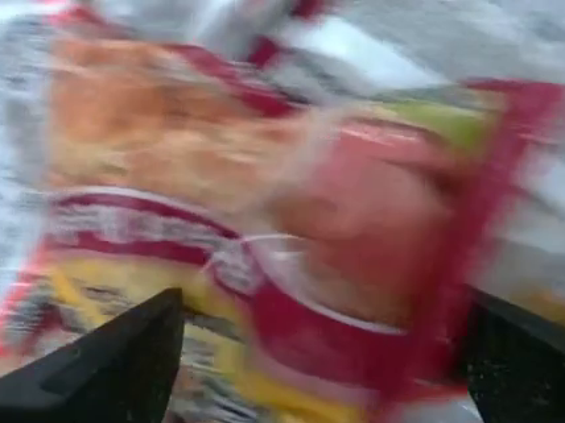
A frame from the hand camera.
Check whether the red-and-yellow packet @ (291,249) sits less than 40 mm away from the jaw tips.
Yes.
